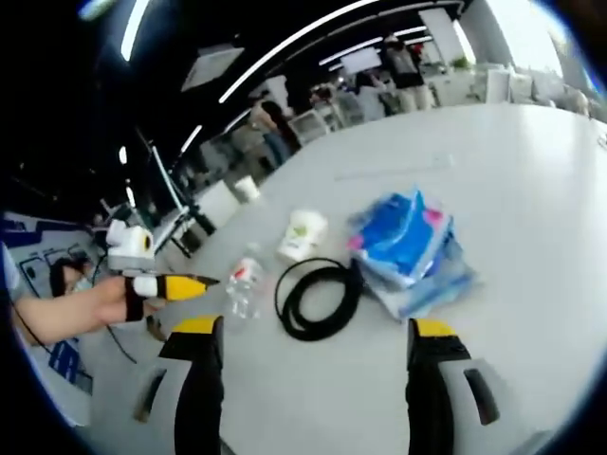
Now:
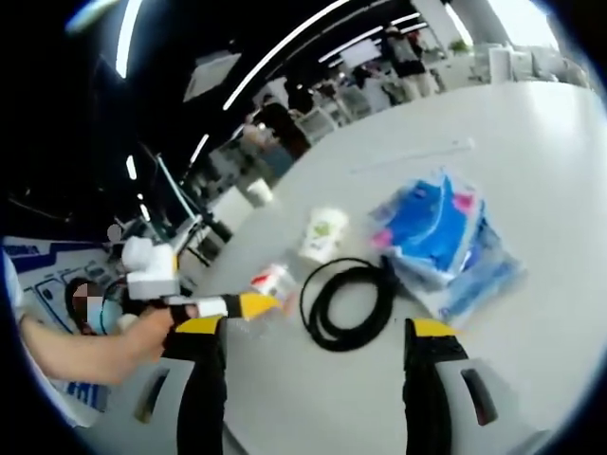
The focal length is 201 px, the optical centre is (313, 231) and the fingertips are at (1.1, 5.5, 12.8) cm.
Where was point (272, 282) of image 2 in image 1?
[250, 275]
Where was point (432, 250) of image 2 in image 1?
[398, 257]
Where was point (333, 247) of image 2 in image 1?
[309, 247]
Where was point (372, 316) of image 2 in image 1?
[338, 311]
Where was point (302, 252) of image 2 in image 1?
[279, 249]
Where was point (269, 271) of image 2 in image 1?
[248, 265]
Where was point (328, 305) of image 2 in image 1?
[300, 299]
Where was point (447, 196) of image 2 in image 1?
[417, 209]
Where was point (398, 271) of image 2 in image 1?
[365, 273]
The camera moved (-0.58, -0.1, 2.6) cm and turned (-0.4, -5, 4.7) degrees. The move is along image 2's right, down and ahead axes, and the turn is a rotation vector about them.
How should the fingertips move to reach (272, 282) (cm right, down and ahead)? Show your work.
In image 1: (250, 275)
Lens distortion: small
Corrected for the turn = (250, 275) rotated by (0.4, 5, -4.7) degrees = (272, 277)
Parallax in y = 277 - 282 = -5 px, too small to triangulate
Estimated depth ~ 27.1 cm
Right of the camera ~ -5.7 cm
Down from the camera ~ 7.1 cm
Offset = (right, down, depth) - fingertips = (-5.7, 7.1, 27.1) - (1.1, 5.5, 12.8) = (-6.8, 1.6, 14.3) cm
Is that point where the fingertips would close? no
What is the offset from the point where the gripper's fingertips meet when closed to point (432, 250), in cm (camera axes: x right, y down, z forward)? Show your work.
In image 1: (398, 257)
Lens distortion: too large to triangulate
Estimated depth ~ 18.0 cm
Right of the camera ~ 12.2 cm
Down from the camera ~ 1.9 cm
Offset = (right, down, depth) - fingertips = (12.2, 1.9, 18.0) - (1.1, 5.5, 12.8) = (11.1, -3.6, 5.2) cm
Is that point where the fingertips would close? no
